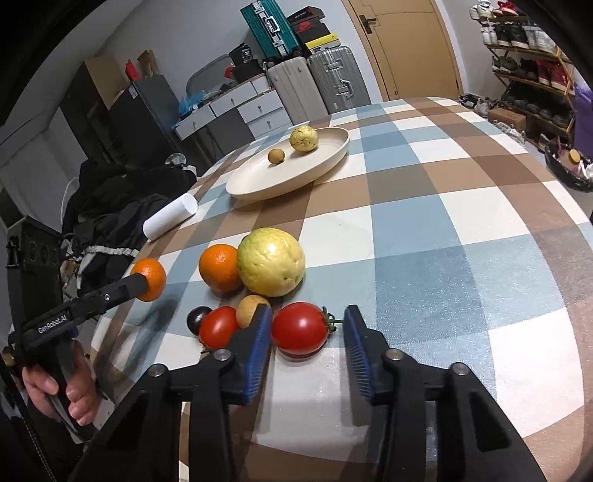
> Depth of the large red tomato located at (300, 328) from the viewer? Measure in cm. If it isn't there, say "null".
approximately 11.8 centimetres
> Point to a pale green guava, then give the depth in cm. If it isn't there, say "null".
(271, 261), 14.6 centimetres
> Where in the image can you see a small brown fruit? If it isn't there, say "null".
(276, 156)
> Point to a yellow-green fruit. If it isn't there, say "null".
(304, 138)
